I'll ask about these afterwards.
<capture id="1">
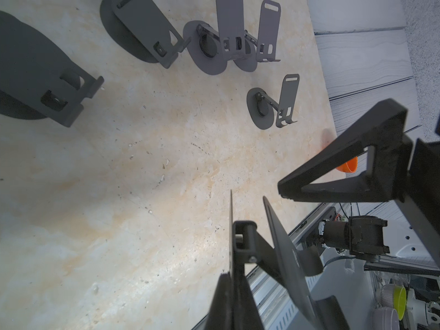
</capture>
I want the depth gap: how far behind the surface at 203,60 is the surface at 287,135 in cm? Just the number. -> 12.6
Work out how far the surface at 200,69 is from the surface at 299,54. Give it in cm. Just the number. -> 37.5
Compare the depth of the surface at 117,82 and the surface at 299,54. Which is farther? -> surface at 299,54
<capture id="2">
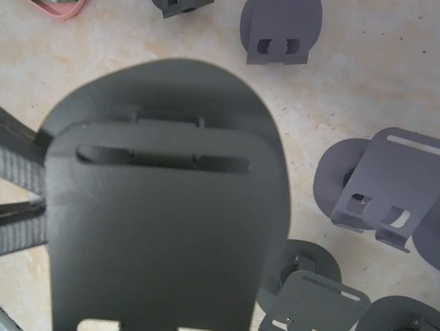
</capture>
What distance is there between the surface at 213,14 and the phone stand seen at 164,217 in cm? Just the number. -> 32.9
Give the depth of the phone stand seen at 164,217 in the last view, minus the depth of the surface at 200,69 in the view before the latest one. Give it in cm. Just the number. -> -23.7
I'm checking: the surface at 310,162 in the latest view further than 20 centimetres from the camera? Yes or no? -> yes
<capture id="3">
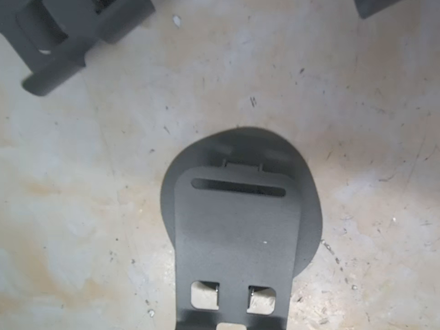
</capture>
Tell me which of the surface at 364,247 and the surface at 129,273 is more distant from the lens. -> surface at 129,273
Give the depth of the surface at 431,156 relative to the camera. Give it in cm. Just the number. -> 13.7
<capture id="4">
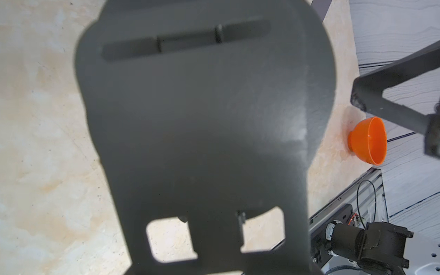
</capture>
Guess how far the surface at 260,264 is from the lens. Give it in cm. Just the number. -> 7.2
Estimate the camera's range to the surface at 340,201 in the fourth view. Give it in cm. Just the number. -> 55.4
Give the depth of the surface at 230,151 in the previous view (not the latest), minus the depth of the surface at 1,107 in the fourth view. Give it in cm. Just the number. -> -4.8
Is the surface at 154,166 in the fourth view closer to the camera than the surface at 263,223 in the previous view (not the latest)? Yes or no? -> yes
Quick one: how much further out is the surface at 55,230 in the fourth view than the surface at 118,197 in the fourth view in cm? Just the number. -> 16.5
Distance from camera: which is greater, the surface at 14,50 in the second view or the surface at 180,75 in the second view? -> surface at 14,50 in the second view
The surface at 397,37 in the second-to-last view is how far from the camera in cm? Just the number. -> 13.6
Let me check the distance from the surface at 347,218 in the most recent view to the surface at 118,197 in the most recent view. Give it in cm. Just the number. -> 60.3
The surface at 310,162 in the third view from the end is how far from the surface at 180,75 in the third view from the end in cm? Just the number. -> 26.8
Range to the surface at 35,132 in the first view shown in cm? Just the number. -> 17.8
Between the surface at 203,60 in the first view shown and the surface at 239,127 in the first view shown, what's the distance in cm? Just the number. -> 11.7
